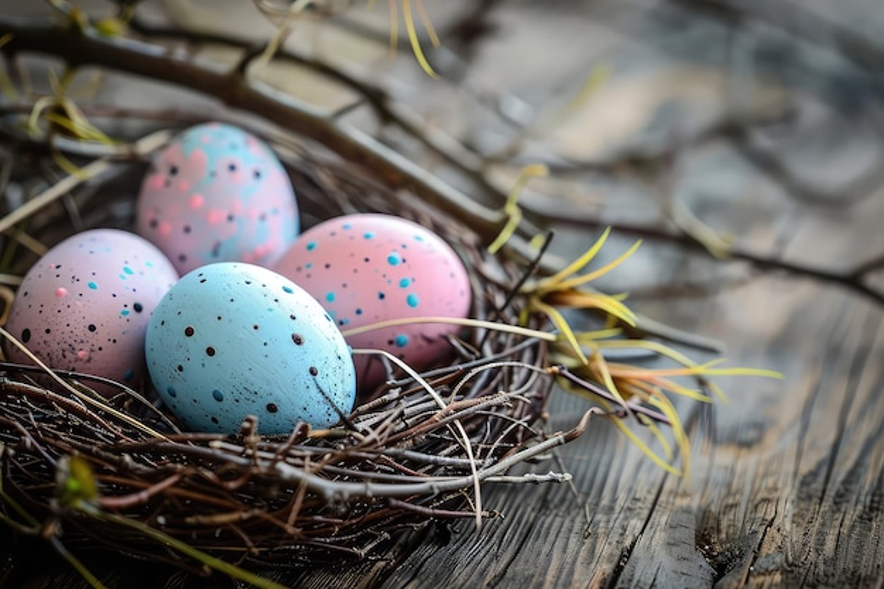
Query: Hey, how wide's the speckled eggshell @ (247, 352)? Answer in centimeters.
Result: 4.0cm
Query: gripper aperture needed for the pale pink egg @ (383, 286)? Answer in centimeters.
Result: 3.7cm
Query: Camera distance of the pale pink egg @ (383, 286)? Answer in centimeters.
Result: 39.4cm
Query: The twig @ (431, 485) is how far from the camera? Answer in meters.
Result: 0.328m
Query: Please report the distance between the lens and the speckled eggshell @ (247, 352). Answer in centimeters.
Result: 35.4cm
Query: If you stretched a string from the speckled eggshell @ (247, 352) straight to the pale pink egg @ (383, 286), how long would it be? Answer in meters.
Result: 0.053m
